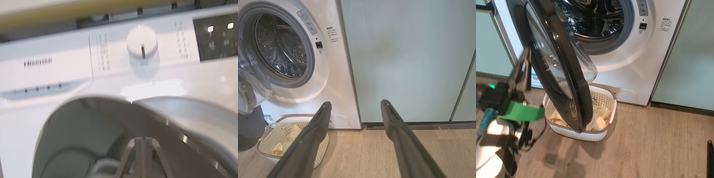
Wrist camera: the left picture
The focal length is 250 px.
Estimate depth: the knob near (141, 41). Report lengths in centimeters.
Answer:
40.7 centimeters
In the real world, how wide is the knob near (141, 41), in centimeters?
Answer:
5.2 centimeters
